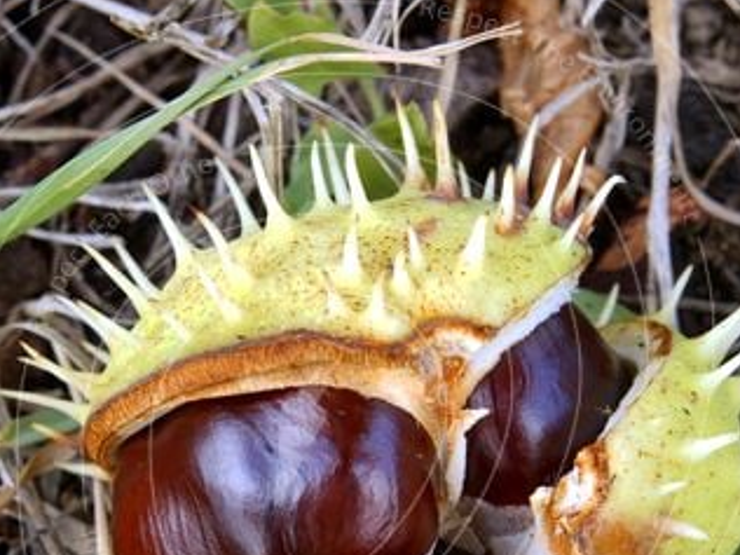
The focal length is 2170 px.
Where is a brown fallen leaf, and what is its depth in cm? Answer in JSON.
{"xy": [537, 57], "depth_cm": 23.5}
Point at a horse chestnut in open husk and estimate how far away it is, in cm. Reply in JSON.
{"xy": [366, 481], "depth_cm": 18.4}
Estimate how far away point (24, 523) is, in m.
0.227
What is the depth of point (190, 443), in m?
0.188
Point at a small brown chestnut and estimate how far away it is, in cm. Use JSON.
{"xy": [272, 499], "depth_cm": 18.4}
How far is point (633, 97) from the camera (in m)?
0.234
